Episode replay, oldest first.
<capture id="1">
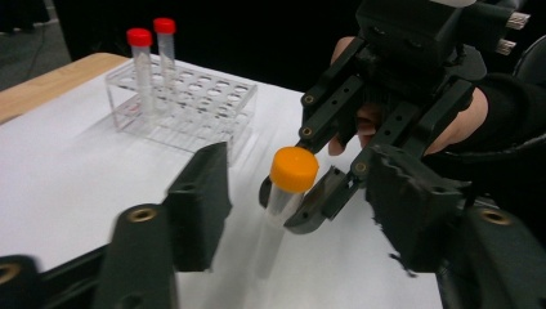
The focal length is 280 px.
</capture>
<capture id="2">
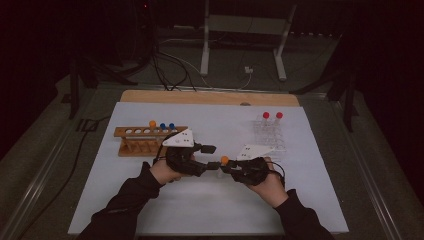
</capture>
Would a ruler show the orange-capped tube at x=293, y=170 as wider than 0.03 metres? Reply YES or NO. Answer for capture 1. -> NO
